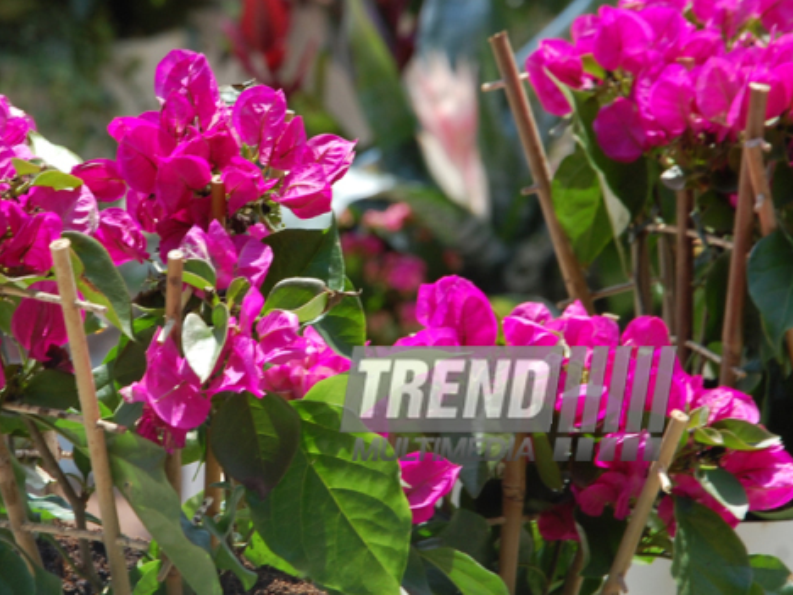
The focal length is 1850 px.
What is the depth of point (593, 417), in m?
1.077
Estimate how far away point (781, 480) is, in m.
1.112
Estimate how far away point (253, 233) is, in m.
1.041
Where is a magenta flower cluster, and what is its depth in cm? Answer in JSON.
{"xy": [614, 477], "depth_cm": 111.3}
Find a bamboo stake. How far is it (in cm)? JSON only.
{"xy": [770, 227], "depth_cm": 121.1}
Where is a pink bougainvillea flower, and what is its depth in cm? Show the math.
Location: (39, 322)
Opposite edges: (38, 360), (41, 282)
Size in pixels = sqrt((41 - 38)^2 + (360 - 282)^2) = 78 px
True size ≈ 4.3 cm
Depth = focal length * true size / size in pixels = 1850 * 4.3 / 78 = 102.0 cm
